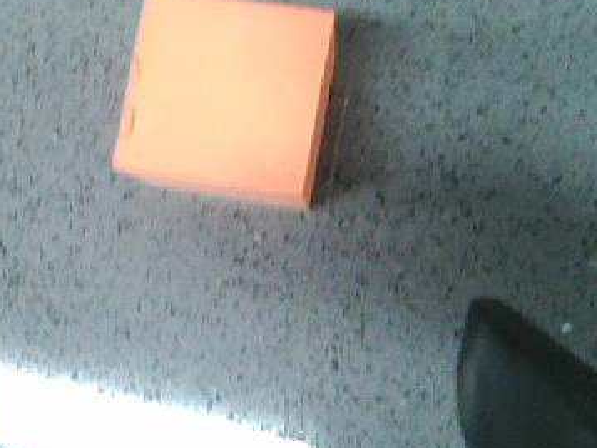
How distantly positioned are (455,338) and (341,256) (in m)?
0.05

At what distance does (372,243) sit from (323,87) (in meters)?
0.07

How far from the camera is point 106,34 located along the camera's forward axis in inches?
12.38

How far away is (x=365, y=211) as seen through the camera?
307 millimetres

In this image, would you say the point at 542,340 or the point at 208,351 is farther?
the point at 208,351

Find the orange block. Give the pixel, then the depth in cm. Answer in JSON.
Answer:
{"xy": [226, 97], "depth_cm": 24.9}

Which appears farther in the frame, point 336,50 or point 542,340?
point 336,50

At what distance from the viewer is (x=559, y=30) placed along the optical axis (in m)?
0.31

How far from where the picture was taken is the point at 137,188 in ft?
1.02

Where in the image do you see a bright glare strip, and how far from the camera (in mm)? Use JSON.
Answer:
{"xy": [159, 438], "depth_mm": 304}

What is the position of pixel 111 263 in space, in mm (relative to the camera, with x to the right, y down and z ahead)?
(-71, 15, 309)

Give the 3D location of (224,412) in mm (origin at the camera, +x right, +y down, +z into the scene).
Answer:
(-27, 67, 304)

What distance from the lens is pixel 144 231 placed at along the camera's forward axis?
309 mm

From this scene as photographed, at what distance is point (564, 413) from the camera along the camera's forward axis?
0.298 feet

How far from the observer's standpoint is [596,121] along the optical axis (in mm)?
306

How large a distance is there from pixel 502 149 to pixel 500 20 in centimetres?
4.8

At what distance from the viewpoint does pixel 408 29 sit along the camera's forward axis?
0.31 metres

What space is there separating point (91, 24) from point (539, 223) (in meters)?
0.18
